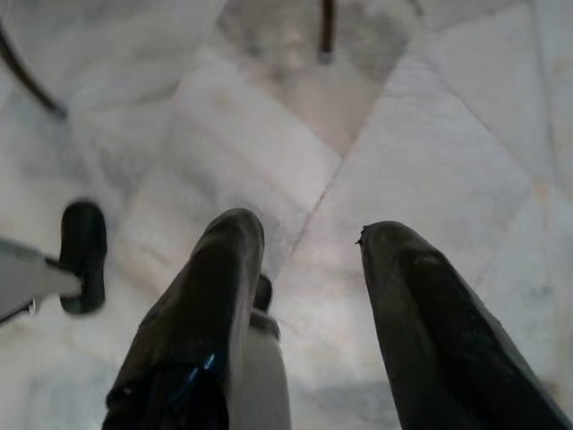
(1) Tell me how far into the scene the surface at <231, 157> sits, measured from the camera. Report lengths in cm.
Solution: Approximately 61.2 cm
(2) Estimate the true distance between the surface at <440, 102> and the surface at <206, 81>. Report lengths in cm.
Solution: Approximately 40.3 cm
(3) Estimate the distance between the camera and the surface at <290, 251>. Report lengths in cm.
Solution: Approximately 61.3 cm
